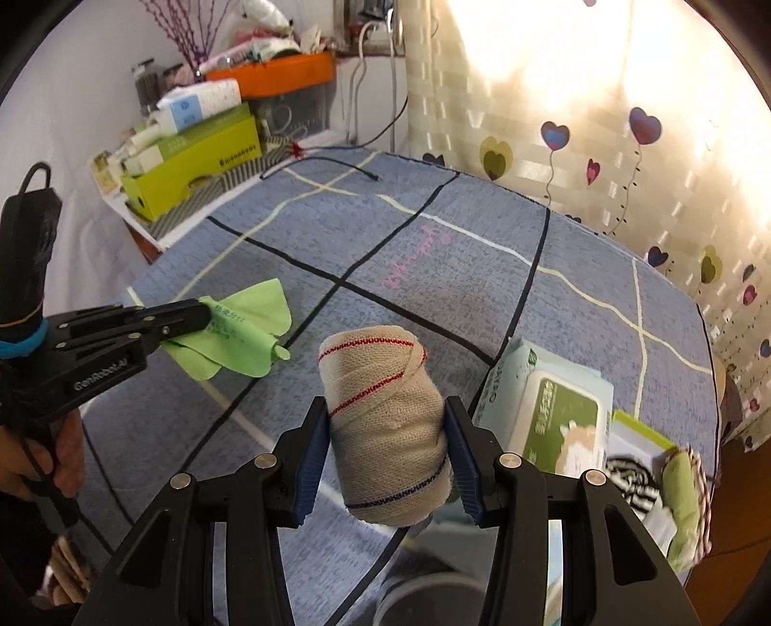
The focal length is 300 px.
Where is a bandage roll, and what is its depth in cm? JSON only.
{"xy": [386, 407], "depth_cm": 9.9}
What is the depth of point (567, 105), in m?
0.285
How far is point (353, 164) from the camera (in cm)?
45.5
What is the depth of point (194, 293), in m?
0.288
